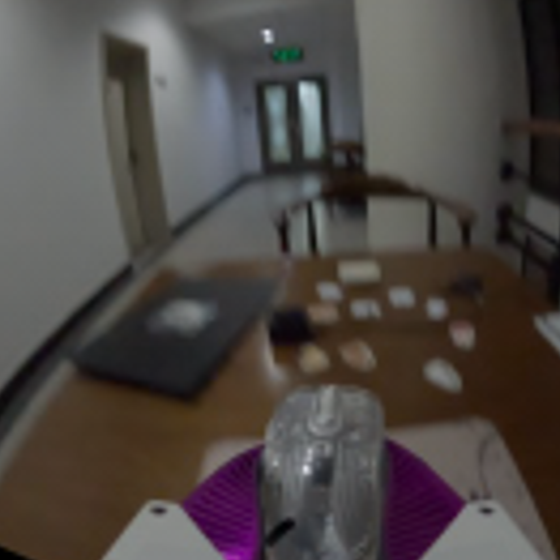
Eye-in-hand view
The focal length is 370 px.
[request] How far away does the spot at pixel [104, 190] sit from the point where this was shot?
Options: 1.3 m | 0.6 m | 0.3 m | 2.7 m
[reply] 2.7 m
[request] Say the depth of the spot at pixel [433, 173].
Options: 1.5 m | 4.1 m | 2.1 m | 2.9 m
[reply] 1.5 m
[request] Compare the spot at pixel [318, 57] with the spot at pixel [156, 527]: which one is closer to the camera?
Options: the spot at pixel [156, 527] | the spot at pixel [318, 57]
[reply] the spot at pixel [156, 527]
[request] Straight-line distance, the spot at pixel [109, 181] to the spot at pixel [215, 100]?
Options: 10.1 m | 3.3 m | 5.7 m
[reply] 3.3 m
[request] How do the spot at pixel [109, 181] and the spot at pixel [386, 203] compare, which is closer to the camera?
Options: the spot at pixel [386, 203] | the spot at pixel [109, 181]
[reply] the spot at pixel [386, 203]
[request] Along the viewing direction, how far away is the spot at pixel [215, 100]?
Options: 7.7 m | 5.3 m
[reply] 5.3 m
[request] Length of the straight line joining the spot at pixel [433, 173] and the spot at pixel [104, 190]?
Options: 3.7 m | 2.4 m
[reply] 2.4 m
